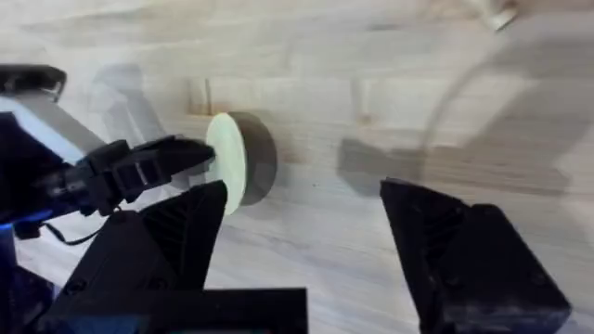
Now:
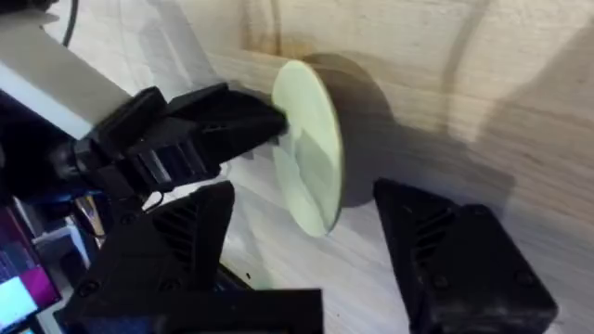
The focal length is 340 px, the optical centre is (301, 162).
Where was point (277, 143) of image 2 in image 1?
[207, 169]
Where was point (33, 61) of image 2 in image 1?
[51, 115]
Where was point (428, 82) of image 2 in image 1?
[287, 118]
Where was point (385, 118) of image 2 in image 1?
[270, 141]
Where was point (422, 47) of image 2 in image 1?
[282, 102]
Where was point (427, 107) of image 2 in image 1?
[289, 131]
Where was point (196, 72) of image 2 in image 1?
[149, 133]
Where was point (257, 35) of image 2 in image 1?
[196, 105]
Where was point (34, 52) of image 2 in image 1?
[50, 111]
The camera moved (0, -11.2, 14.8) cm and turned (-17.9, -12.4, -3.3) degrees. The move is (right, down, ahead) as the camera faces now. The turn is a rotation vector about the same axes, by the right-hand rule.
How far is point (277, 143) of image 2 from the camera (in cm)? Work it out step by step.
Match in image 1: (207, 169)
Lens distortion: small
Corrected for the turn = (207, 169) rotated by (17.9, 12.4, 3.3) degrees = (284, 58)
Shift in y = 58 - 143 = -85 px
Pixels from centre = 58 - 162 = -104 px
Depth = (focal length · move down - pixels from centre · move ahead) / shift = (340 · (-11.2) - (-104) · 14.8) / (-85) = (-3808 - (-1539.2)) / (-85) = -2268.8 / (-85) = 26.7 cm
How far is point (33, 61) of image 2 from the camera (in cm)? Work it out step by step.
Match in image 1: (51, 115)
Lens distortion: small
Corrected for the turn = (51, 115) rotated by (17.9, 12.4, 3.3) degrees = (139, -1)
Shift in x = 139 - 33 = 106 px
Pixels from centre = 139 - 301 = -162 px
Depth = (focal length · move right - pixels from centre · move ahead) / shift = (340 · 0 - (-162) · 14.8) / 106 = (0 - (-2397.6)) / 106 = 2397.6 / 106 = 22.6 cm
